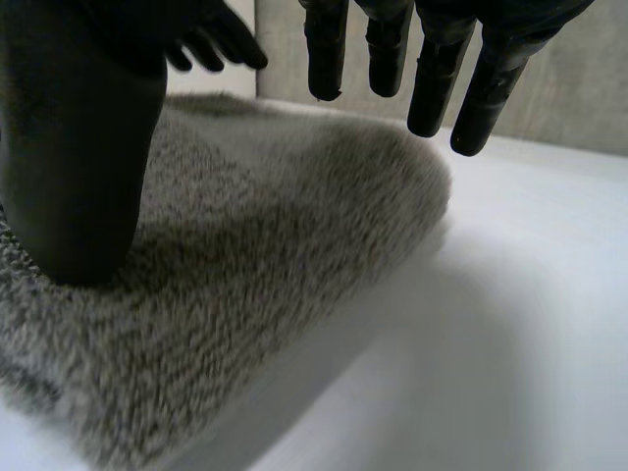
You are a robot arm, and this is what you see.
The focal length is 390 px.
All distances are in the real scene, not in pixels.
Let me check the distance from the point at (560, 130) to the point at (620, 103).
That's roughly 6.8 centimetres.
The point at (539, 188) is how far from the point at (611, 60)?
Just about 23.7 centimetres.
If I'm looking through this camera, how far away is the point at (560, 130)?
Depth: 52.4 centimetres.
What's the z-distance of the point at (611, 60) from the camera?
Roughly 46.7 centimetres from the viewpoint.
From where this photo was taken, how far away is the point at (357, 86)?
71.4 centimetres from the camera.
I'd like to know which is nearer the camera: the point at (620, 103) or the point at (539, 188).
the point at (539, 188)
